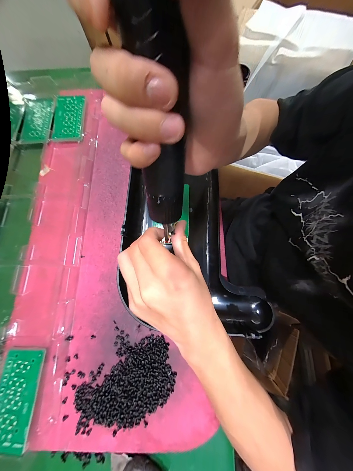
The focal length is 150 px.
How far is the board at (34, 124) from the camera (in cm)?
31.9
